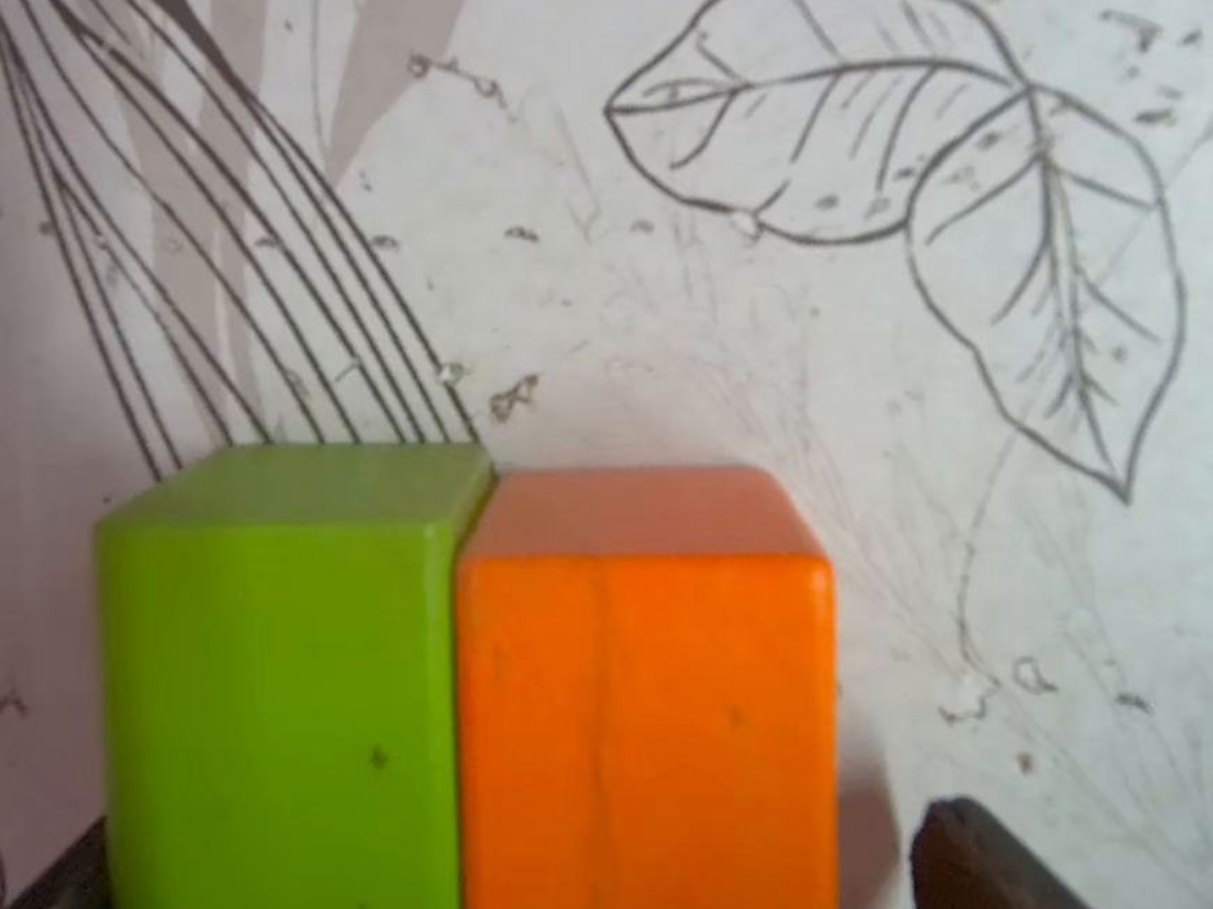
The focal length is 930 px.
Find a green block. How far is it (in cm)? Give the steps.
Location: (282, 565)
Edges: (108, 807), (457, 807)
Size in pixels = 457 - 108 = 349 px
True size ~ 2.9 cm
Depth = focal length * true size / size in pixels = 930 * 2.9 / 349 = 7.7 cm
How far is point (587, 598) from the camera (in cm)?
7.4
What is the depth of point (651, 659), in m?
0.073
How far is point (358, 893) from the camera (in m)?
0.076
